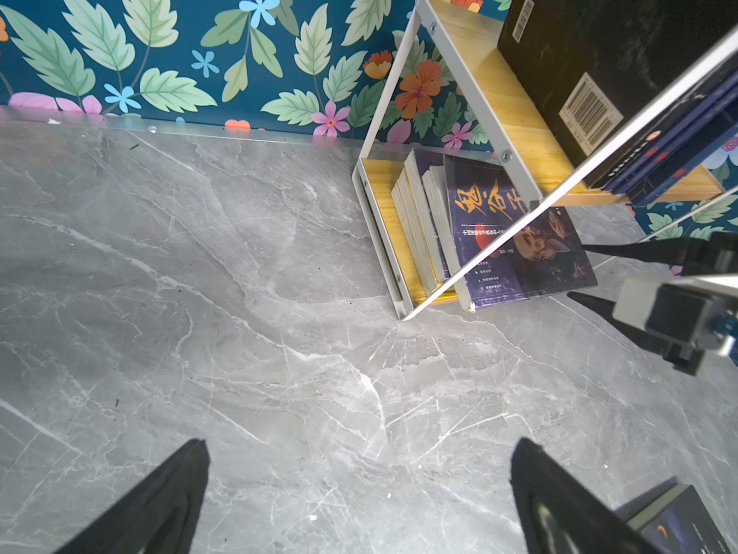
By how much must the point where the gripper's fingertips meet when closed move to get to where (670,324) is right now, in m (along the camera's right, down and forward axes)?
(0.185, -0.025, 0.096)

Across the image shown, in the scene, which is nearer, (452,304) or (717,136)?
(717,136)

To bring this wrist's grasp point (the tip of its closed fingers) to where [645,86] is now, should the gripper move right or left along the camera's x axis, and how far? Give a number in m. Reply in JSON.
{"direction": "right", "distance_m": 0.148}

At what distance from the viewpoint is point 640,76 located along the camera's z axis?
169 millimetres

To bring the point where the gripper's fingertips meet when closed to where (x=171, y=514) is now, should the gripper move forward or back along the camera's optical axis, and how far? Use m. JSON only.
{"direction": "back", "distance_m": 0.019}

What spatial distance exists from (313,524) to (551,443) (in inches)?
11.18

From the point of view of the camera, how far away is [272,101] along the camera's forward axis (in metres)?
0.411

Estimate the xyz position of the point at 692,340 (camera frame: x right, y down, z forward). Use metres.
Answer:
(0.190, 0.034, 0.186)

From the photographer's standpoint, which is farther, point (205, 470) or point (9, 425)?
point (9, 425)

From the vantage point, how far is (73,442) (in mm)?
218

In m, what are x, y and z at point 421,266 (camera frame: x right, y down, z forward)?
(0.058, -0.011, 0.346)

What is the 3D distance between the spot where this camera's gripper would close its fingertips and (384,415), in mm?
230

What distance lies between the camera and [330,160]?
17.24 inches

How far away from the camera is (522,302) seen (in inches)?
17.77

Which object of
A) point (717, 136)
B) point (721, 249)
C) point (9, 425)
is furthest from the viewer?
point (721, 249)

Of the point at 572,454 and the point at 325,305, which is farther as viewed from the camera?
the point at 572,454

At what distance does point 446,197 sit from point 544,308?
0.883 feet

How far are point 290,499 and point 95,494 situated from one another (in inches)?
5.37

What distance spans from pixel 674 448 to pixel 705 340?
374 mm

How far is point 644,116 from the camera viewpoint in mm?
142

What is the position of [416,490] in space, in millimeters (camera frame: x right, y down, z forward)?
(45, 188, 289)

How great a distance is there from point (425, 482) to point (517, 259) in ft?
0.770

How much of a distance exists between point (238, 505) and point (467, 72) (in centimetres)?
35.2

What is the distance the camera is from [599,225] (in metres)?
0.643

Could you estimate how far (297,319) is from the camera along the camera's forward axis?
1.048 feet

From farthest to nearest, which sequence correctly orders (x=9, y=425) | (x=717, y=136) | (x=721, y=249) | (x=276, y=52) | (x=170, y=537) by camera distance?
(x=276, y=52)
(x=721, y=249)
(x=9, y=425)
(x=717, y=136)
(x=170, y=537)

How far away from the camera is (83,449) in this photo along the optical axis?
0.218 m
